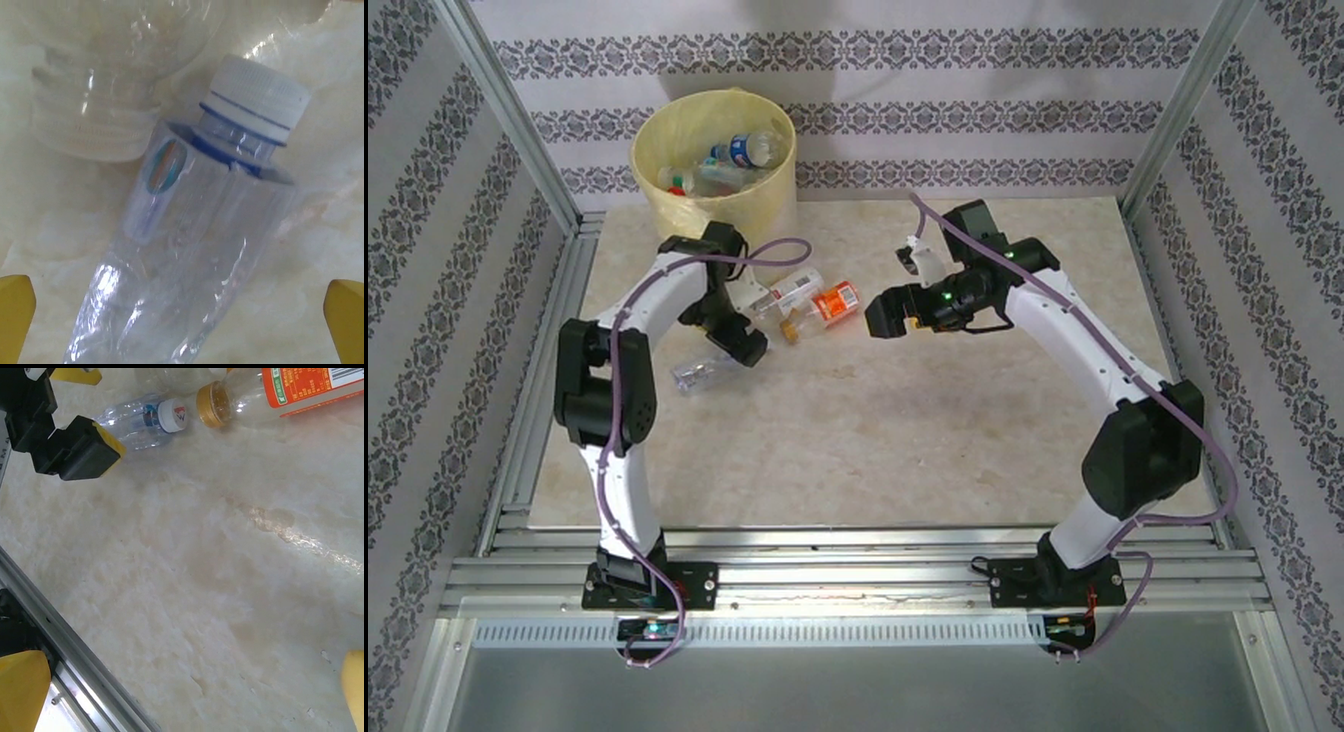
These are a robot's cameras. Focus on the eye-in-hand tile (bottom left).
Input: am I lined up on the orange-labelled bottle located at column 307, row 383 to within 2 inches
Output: No.
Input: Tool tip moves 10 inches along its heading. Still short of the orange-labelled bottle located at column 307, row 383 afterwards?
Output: No.
